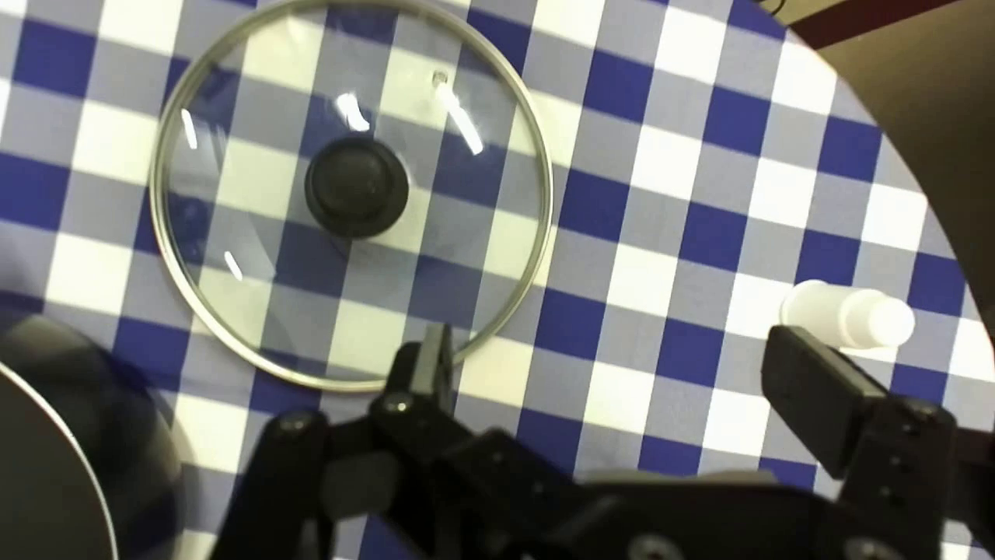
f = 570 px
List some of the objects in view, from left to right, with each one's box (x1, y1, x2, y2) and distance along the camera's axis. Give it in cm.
1. black pot: [0, 311, 183, 560], 26.6 cm
2. glass pot lid: [150, 0, 552, 390], 32.4 cm
3. white plastic bottle: [780, 280, 915, 349], 35.9 cm

